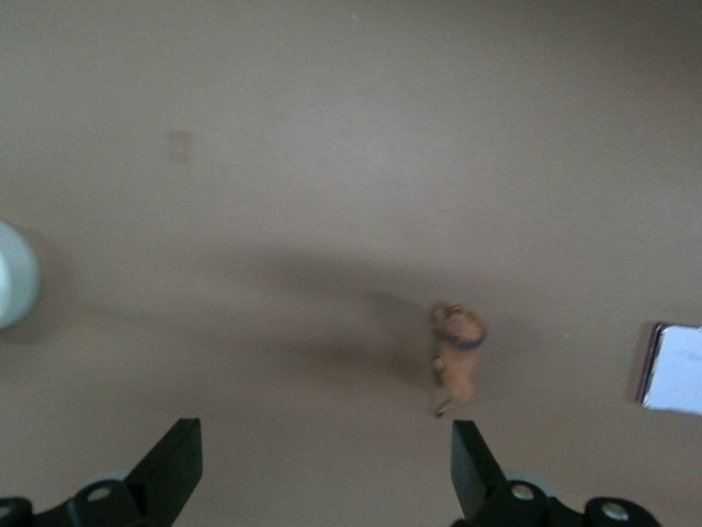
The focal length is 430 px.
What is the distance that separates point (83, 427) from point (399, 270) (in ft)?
1.20

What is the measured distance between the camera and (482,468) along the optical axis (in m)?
0.12

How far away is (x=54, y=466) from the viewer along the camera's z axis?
44.8 cm

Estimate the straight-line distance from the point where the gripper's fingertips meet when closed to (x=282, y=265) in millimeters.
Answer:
260

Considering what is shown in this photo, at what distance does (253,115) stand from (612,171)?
0.34 m

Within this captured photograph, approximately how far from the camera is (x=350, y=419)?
1.441 ft

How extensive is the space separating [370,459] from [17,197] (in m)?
0.43

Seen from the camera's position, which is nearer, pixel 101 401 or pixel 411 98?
pixel 411 98

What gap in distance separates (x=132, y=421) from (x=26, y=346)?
12.8 centimetres

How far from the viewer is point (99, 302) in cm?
41.6

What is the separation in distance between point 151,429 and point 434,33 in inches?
18.69

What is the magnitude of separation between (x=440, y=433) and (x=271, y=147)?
332mm

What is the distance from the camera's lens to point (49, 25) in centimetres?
37.0

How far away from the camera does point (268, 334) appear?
42.2 cm

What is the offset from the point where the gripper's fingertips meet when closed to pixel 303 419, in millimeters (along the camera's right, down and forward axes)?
(-43, 95, 275)

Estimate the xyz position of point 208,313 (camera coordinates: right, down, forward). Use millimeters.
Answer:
(-143, 45, 418)

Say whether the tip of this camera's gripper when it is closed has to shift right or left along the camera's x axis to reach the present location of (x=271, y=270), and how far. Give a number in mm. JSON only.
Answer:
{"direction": "left", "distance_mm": 70}

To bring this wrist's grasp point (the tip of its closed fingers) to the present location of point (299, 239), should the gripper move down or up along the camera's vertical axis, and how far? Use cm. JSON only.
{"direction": "up", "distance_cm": 8.9}

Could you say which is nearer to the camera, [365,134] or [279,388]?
[365,134]

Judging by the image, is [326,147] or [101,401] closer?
[326,147]

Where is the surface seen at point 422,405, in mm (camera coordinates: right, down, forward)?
(70, 141, 436)

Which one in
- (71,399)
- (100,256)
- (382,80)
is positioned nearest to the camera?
(382,80)

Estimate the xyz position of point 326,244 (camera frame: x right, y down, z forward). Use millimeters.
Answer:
(-27, -23, 406)

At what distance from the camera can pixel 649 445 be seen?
444mm

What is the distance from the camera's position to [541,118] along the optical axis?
38.5 cm

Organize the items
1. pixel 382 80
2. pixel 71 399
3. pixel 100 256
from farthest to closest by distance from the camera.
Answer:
pixel 71 399
pixel 100 256
pixel 382 80

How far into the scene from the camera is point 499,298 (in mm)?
416
